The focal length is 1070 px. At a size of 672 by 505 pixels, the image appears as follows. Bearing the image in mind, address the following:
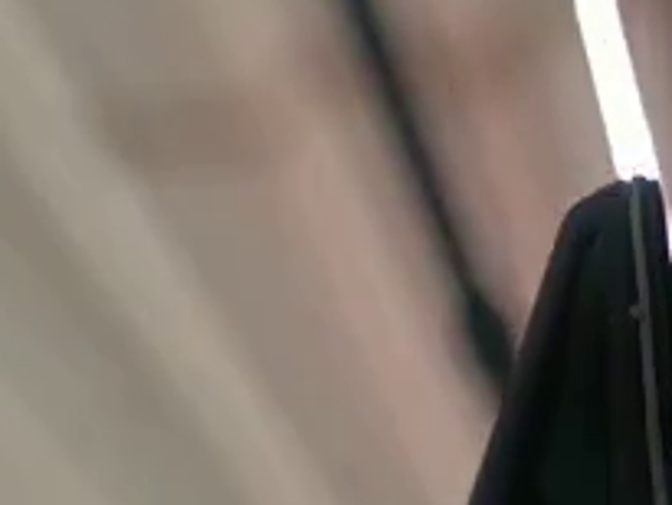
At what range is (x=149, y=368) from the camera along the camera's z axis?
109.2cm

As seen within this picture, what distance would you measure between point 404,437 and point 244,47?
46.6cm

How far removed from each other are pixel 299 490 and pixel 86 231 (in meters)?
0.373

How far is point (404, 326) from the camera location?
38.87 inches

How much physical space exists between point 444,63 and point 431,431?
416mm

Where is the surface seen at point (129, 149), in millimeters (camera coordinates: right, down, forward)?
(-155, -81, 904)

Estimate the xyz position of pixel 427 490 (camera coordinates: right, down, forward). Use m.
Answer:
(0.099, 0.257, 1.183)

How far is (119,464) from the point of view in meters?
1.167

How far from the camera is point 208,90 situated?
2.881 ft

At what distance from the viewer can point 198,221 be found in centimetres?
94.9

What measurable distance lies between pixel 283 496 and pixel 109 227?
1.264 ft

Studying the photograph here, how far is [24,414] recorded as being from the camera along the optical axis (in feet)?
3.676

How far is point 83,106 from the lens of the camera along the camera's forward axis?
88.3cm

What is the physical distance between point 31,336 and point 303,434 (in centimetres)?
26.5

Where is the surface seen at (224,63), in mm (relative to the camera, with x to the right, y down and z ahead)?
(-81, -144, 863)

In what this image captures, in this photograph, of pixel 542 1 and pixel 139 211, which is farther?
pixel 139 211

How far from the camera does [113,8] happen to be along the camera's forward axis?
83.4cm

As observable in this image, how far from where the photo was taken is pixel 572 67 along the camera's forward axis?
2.622ft

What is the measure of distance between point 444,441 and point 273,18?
49.0cm
